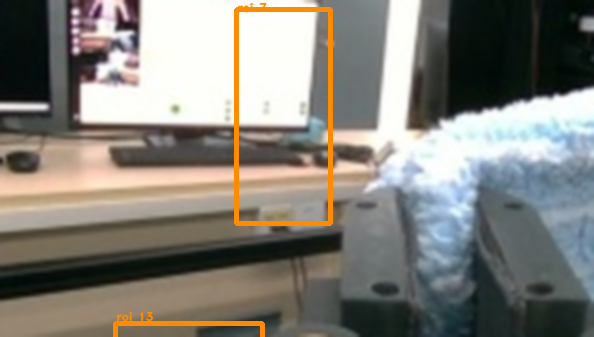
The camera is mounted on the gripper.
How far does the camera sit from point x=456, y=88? 1.31m
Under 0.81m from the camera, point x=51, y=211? no
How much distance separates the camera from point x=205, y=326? 1.48m
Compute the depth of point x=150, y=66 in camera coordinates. 1.63m
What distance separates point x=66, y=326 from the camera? 1.33m
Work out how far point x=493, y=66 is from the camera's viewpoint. 1.33m
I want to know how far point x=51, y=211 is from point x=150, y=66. 0.52m
